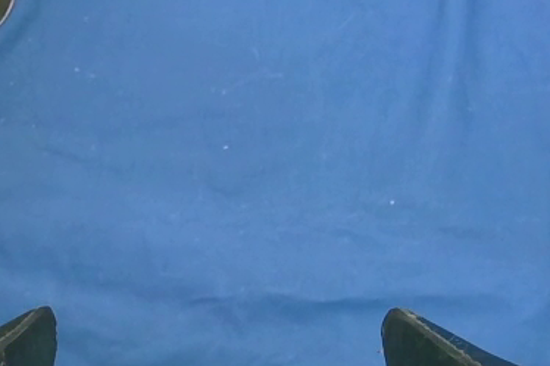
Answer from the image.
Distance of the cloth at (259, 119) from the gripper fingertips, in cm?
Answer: 28cm.
